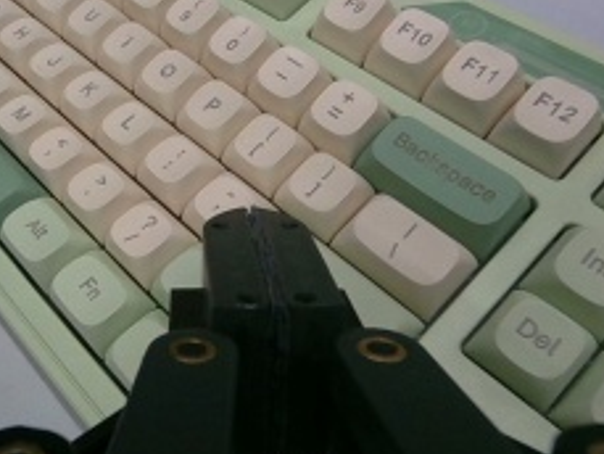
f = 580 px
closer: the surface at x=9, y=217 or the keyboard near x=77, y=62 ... the surface at x=9, y=217
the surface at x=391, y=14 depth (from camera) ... 15.9 centimeters
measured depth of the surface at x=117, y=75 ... 16.4 centimeters
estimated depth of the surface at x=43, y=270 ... 13.2 centimeters
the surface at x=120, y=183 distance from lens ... 14.2 centimeters
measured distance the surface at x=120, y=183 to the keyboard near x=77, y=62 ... 4.9 centimeters
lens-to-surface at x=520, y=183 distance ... 13.4 centimeters
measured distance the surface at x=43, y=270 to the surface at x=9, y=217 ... 1.9 centimeters
